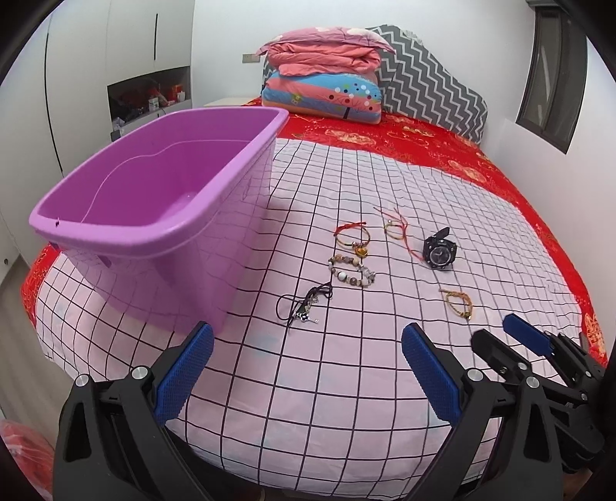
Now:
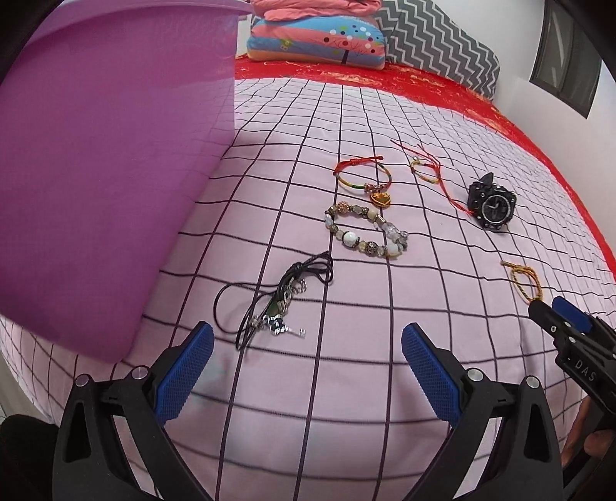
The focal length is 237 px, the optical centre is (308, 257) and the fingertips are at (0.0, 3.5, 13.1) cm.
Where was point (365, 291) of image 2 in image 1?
[349, 303]
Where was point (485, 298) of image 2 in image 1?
[422, 310]
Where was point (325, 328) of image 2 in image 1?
[328, 320]
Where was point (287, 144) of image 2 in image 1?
[304, 212]
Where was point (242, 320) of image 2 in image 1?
[289, 314]
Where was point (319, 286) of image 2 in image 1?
[325, 299]
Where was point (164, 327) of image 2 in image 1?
[240, 318]
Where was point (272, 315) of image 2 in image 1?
[302, 312]
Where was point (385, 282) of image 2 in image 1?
[360, 299]
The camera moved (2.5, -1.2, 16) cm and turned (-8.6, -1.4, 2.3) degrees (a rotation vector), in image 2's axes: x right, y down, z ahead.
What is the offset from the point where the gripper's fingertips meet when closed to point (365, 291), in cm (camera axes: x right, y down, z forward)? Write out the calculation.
In image 1: (349, 303)
Lens distortion: small
Without the rotation = (349, 303) rotated by (8.6, 1.4, -2.3) degrees = (355, 265)
Disparity in y = 265 - 291 = -26 px
Pixels from centre = 265 - 257 = 8 px
Depth = (focal length * move down - pixels from centre * move ahead) / disparity = (237 * (-1.2) - 8 * 16) / (-26) = (-284.4 - 128) / (-26) = -412.4 / (-26) = 15.9 cm
Right of the camera = (x - centre x) * depth / focal length = (365 - 308) * 15.9 / 237 = 3.8 cm
Down from the camera = (y - centre y) * depth / focal length = (291 - 257) * 15.9 / 237 = 2.3 cm
Offset = (right, down, depth) - fingertips = (3.8, 2.3, 15.9) - (0.0, 3.5, 13.1) = (3.8, -1.2, 2.8) cm
Would the fingertips close on that exact spot? no
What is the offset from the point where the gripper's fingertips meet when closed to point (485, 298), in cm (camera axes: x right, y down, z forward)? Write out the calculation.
In image 1: (422, 310)
Lens distortion: too large to triangulate
Estimated depth ~ 16.5 cm
Right of the camera ~ 15.7 cm
Down from the camera ~ 3.6 cm
Offset = (right, down, depth) - fingertips = (15.7, 3.6, 16.5) - (0.0, 3.5, 13.1) = (15.7, 0.1, 3.4) cm
Would the fingertips close on that exact spot? no
